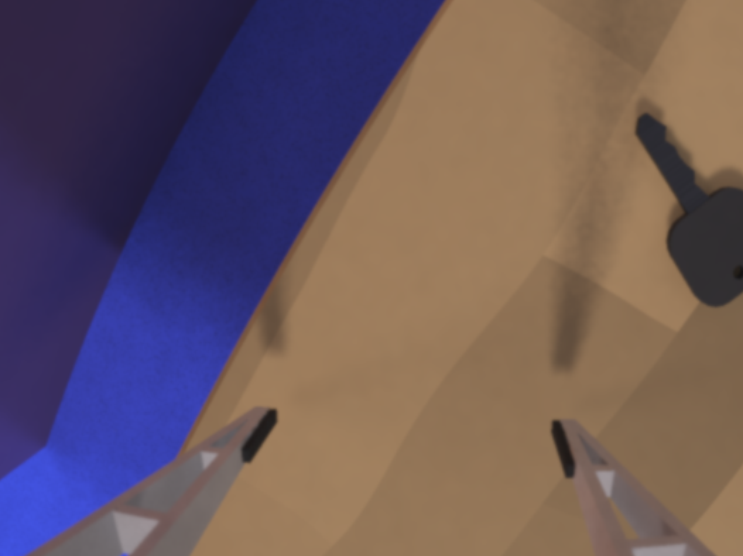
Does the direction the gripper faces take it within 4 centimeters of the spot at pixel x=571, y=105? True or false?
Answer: false
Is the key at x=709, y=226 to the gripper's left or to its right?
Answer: right
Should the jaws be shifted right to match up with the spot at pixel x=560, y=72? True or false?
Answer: true
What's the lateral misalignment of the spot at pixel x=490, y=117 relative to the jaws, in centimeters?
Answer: right: 2.0 centimeters
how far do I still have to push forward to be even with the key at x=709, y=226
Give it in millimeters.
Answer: 6 millimeters
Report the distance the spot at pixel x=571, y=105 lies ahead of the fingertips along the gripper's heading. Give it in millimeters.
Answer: 10 millimeters
